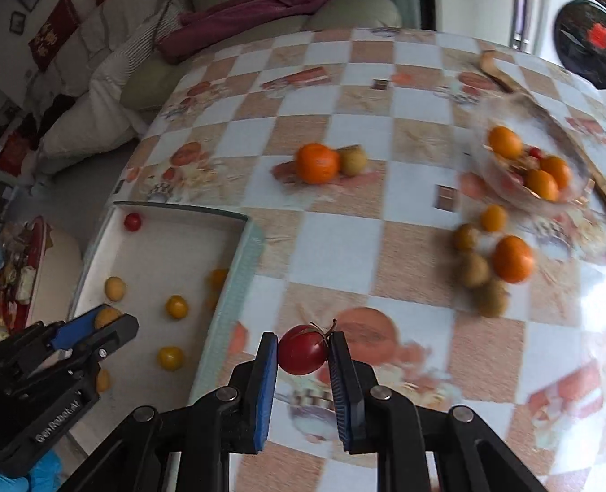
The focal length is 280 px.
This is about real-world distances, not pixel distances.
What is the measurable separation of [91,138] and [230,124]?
4.534ft

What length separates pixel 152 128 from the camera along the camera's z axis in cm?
38.6

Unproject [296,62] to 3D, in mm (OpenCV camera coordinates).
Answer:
(-9, -277, 348)

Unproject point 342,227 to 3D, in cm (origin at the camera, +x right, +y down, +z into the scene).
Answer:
(3.2, -1.5, 22.3)

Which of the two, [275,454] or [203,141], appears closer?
[275,454]

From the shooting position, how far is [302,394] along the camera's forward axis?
0.583 ft

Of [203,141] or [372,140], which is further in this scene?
[203,141]

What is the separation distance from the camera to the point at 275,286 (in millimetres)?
217

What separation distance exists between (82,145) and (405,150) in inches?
69.42

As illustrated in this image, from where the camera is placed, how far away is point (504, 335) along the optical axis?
0.15 meters

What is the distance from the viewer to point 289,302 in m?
0.21

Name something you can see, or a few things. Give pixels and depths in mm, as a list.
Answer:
- tangerine [317, 163]: 221 mm
- red cherry tomato [303, 350]: 112 mm
- tray [236, 289]: 201 mm

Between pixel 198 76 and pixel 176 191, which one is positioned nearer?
pixel 176 191

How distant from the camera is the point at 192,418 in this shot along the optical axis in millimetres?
60

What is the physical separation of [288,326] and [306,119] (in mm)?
220

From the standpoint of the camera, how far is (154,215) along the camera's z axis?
0.27 metres

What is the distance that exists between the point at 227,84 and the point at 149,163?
171 millimetres

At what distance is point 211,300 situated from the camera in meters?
0.22
